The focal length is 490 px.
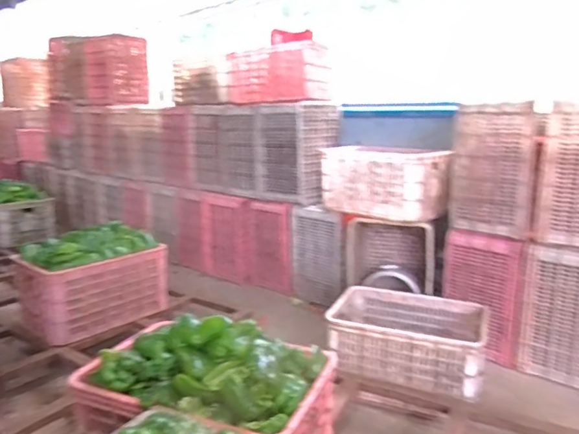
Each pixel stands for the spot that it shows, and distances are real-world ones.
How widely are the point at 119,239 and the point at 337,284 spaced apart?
894mm

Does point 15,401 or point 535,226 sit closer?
point 535,226

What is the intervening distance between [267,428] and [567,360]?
977 mm

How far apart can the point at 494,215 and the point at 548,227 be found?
161 millimetres

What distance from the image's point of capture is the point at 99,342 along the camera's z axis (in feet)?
5.841

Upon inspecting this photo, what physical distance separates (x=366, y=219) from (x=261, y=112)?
65.7 cm

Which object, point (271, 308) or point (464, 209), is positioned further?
point (271, 308)

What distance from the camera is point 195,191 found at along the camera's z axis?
2.485 metres

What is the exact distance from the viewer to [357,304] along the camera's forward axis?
1.674m

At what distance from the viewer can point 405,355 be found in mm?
1411

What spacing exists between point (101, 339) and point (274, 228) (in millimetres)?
940

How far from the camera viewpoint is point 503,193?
1.454 metres

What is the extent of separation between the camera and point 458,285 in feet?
5.369

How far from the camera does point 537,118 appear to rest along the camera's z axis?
1348 mm

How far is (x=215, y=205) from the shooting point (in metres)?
2.413

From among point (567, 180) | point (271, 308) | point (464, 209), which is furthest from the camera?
point (271, 308)

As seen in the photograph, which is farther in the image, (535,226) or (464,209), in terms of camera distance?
(464,209)

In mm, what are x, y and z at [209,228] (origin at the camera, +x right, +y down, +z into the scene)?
(-403, 60, 2446)

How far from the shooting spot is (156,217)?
2.774m

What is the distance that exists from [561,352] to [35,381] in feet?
5.889

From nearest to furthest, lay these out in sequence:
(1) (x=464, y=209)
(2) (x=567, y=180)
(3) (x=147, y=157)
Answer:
(2) (x=567, y=180), (1) (x=464, y=209), (3) (x=147, y=157)

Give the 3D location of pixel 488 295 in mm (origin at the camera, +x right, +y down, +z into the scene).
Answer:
(634, 250, 1545)

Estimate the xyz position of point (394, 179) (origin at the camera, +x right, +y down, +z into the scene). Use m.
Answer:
(0.366, -0.132, 1.686)
